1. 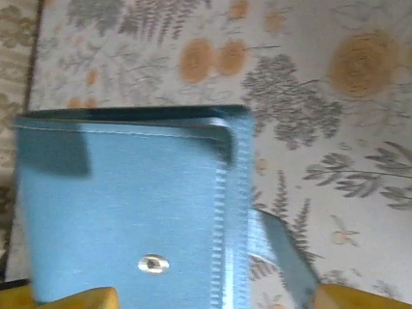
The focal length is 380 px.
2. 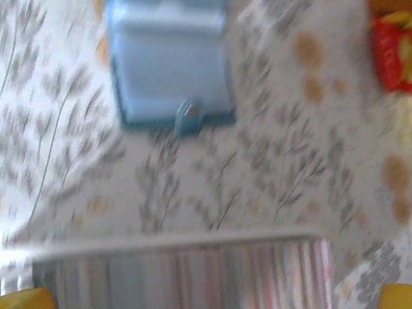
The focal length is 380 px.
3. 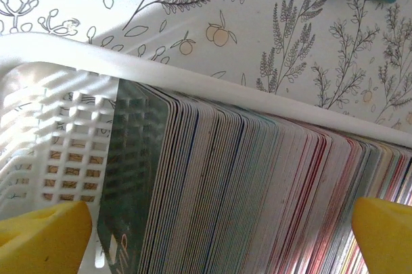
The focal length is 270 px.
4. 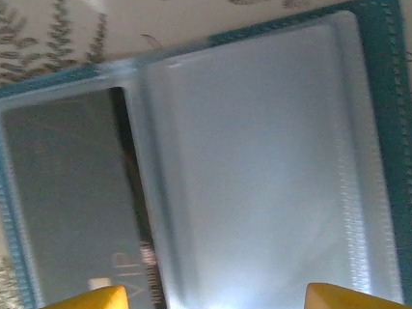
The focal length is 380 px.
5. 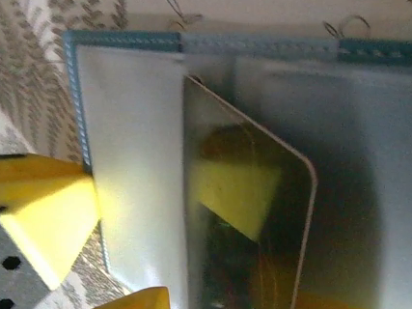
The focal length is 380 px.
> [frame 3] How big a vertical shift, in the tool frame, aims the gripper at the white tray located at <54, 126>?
Up by 14 millimeters.
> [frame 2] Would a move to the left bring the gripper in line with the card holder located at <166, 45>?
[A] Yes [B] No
A
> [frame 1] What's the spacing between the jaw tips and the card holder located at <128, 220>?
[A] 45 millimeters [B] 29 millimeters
A
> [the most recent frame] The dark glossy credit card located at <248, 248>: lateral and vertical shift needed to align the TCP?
Right by 7 millimeters / up by 17 millimeters.
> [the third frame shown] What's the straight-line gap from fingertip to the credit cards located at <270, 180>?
26 millimeters.
